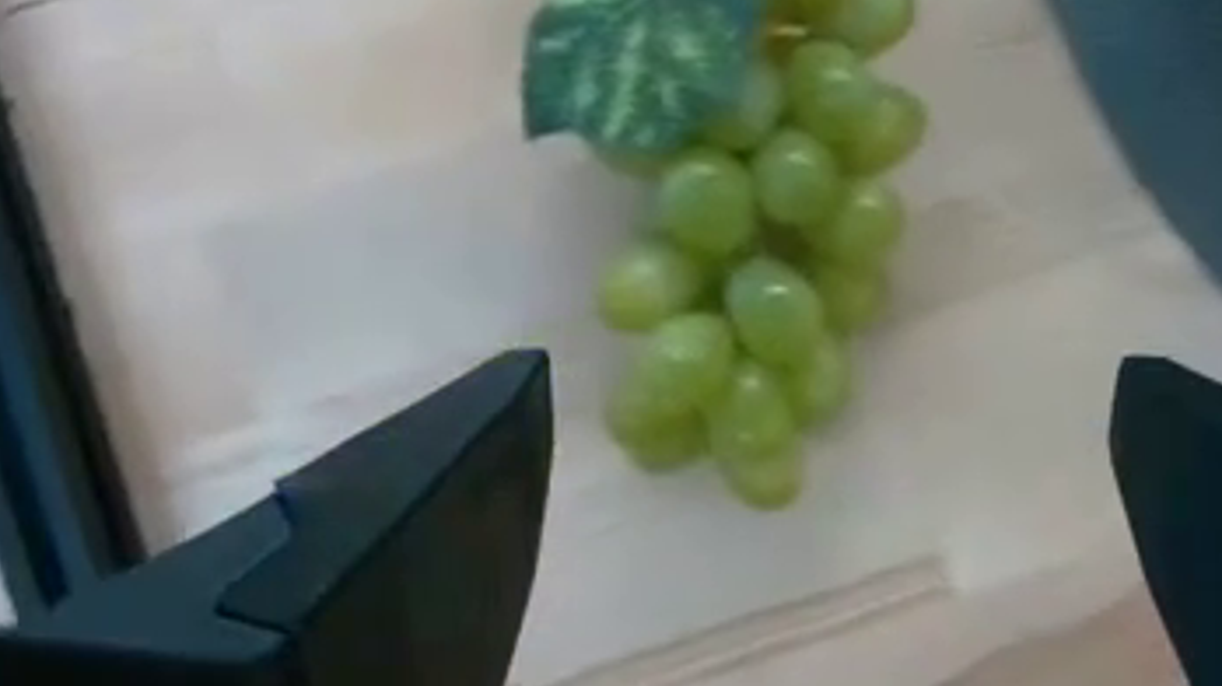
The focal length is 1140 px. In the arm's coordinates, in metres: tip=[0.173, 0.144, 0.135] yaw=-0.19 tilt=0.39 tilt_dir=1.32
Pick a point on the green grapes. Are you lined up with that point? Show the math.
Green grapes: pixel (747, 173)
Going straight down, the gripper lands at: (796, 338)
Offset right in the image ~ -0.009 m
Offset up in the image ~ 0.031 m
Image right, in the arm's axes = (cos(yaw), sin(yaw)) = (cos(-0.19), sin(-0.19)) = (0.982, -0.189)
Image up, in the arm's axes = (-sin(yaw), cos(yaw)) = (0.189, 0.982)
Move = offset right * image right + offset up * image up = -0.009 * (0.982, -0.189) + 0.031 * (0.189, 0.982) = (-0.003, 0.032) m
Target = tip + move = (0.173, 0.144) + (-0.003, 0.032) = (0.170, 0.176) m
Length of the move = sqrt((-0.003)**2 + 0.032**2) = 0.032 m
Lined up (within 0.02 m)? 0.032 >= 0.02, so no
